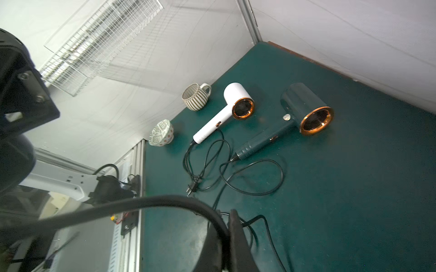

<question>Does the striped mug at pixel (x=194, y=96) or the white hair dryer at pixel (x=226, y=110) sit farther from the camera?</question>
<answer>the striped mug</answer>
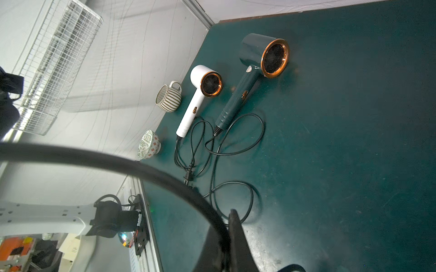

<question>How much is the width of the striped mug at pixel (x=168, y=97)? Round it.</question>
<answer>4 inches</answer>
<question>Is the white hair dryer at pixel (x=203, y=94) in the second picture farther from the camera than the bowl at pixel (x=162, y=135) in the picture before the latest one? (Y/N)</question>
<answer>N</answer>
